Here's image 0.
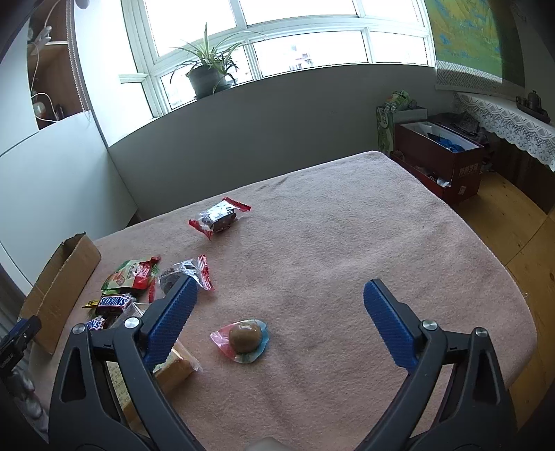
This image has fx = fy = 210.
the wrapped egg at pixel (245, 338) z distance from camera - 14.4 cm
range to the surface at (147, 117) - 110.3 cm
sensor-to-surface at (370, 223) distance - 22.8 cm
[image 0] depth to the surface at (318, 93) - 67.3 cm
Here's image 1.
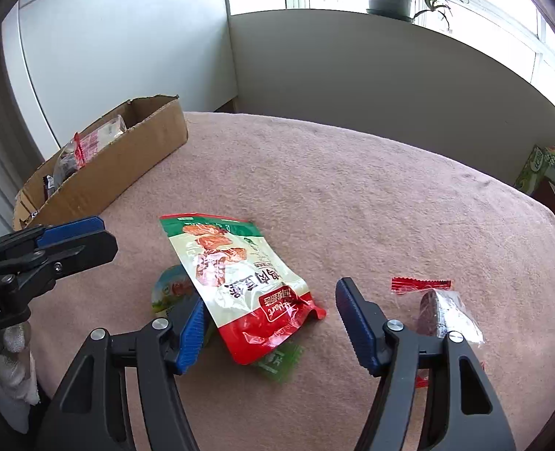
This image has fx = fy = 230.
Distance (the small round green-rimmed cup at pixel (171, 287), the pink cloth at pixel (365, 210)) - 15.7 cm
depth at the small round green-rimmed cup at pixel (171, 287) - 12.4 cm
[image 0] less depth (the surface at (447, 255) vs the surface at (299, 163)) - the surface at (447, 255)
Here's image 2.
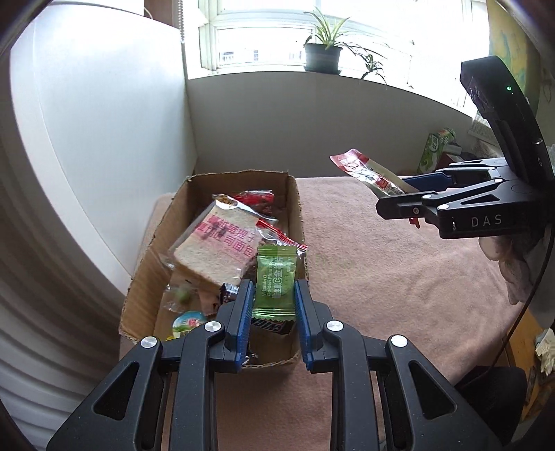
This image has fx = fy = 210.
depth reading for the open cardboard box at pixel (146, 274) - 19.7 cm
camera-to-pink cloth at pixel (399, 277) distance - 24.6 cm
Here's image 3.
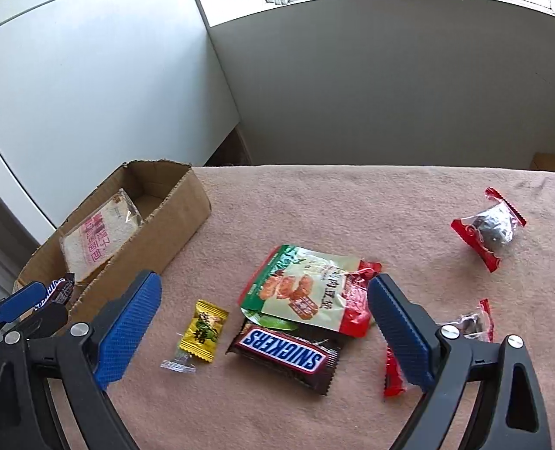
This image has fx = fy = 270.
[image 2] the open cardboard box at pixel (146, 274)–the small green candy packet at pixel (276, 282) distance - 15.9 cm
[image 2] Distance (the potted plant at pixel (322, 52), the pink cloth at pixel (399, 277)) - 74.8 cm
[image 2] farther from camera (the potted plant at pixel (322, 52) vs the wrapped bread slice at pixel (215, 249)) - the potted plant
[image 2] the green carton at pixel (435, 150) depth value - 78.2 cm
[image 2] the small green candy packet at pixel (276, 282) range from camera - 12.0 cm
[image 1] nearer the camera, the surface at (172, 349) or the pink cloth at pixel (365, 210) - the surface at (172, 349)
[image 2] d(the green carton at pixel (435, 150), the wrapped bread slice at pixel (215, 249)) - 112.1 cm
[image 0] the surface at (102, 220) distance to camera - 58.3 cm
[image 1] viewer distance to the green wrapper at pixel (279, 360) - 10.8 cm
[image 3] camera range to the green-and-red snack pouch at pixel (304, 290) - 19.2 cm
